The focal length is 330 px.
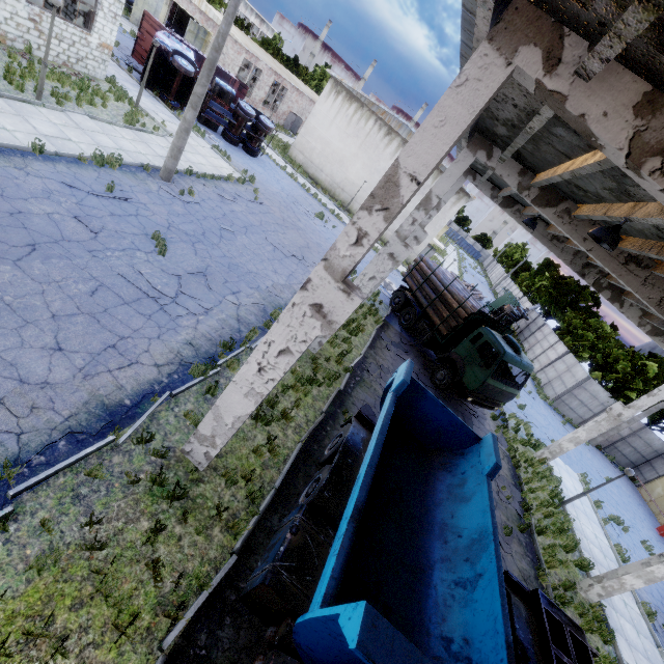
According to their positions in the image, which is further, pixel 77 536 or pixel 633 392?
pixel 633 392

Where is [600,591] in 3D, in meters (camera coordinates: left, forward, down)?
(-9.10, 11.27, 8.82)

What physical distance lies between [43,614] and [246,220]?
15.3 metres

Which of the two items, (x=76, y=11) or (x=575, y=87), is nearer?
(x=575, y=87)

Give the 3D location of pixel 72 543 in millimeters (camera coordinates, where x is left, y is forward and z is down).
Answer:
(3715, 4746, 3018)

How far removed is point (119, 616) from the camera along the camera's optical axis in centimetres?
445

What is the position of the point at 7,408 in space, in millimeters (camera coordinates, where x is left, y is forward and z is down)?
(5211, 5336, 1226)

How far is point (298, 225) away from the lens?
2075cm

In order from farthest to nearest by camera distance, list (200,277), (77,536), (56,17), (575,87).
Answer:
(56,17) > (200,277) > (77,536) > (575,87)

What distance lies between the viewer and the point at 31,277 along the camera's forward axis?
7242 mm

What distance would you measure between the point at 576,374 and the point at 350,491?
29.7 m

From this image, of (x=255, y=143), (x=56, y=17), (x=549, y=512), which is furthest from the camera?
(x=255, y=143)

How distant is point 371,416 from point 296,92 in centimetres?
4778

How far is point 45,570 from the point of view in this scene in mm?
4246

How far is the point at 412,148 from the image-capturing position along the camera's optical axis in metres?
3.56

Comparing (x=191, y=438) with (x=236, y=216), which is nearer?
(x=191, y=438)

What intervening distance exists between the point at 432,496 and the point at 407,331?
12691mm

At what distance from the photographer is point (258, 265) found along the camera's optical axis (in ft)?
45.9

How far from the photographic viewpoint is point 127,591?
4.55 metres

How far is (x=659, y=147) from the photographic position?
9.64 ft

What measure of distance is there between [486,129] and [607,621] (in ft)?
52.2

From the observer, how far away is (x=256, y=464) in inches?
292

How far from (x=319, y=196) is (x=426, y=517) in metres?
28.4
